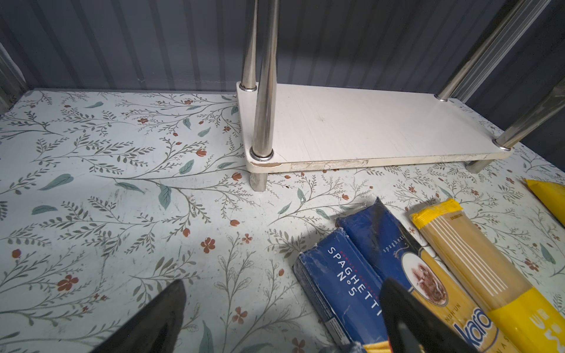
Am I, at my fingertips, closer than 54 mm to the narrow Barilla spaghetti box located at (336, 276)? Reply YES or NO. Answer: NO
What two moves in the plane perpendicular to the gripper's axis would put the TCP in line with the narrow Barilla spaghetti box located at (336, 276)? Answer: 55 mm to the right / 83 mm down
